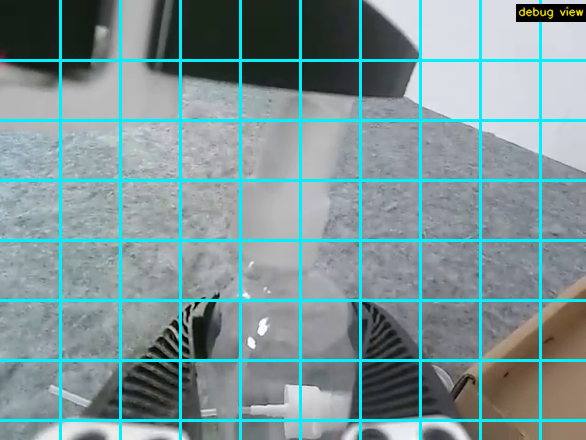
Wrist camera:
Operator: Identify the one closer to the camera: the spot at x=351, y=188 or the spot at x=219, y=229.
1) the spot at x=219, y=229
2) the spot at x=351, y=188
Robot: 1) the spot at x=219, y=229
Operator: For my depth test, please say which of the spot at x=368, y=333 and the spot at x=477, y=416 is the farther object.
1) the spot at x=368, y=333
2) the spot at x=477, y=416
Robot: 2) the spot at x=477, y=416
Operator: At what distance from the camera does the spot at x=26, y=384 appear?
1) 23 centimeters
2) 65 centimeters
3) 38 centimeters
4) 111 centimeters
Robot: 1) 23 centimeters
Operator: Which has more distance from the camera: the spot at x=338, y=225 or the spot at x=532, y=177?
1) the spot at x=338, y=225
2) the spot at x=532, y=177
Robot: 2) the spot at x=532, y=177
